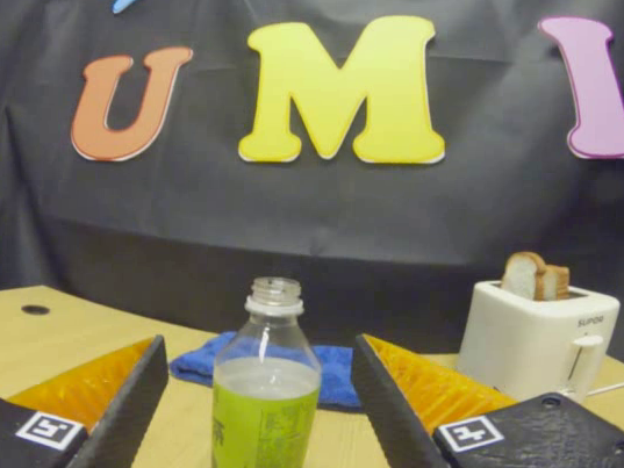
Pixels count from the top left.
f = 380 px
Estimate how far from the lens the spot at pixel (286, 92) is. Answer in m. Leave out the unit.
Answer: 0.63
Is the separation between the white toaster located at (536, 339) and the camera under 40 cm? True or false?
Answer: True.
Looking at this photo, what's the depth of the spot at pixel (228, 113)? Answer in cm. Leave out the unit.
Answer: 66
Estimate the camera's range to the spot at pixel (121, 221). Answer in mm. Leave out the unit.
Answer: 709
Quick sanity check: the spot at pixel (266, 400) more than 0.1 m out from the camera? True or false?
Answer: True.
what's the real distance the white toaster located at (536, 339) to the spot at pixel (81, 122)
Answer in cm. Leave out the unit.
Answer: 101
